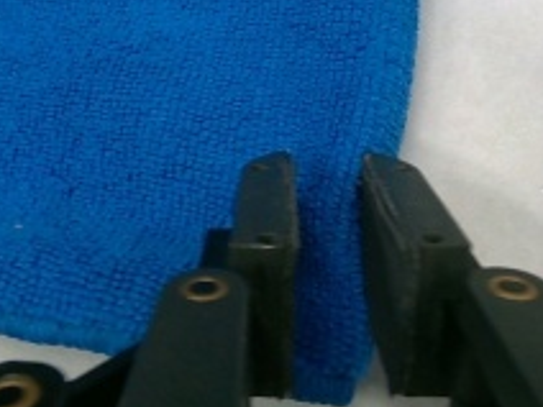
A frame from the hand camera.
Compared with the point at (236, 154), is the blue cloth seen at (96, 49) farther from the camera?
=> Yes
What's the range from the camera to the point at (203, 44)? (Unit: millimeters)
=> 118 mm
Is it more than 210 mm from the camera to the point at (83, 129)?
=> No
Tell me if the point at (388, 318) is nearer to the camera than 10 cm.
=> Yes
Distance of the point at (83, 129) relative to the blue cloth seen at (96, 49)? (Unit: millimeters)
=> 22 mm
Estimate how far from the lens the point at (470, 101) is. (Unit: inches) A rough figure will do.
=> 5 in
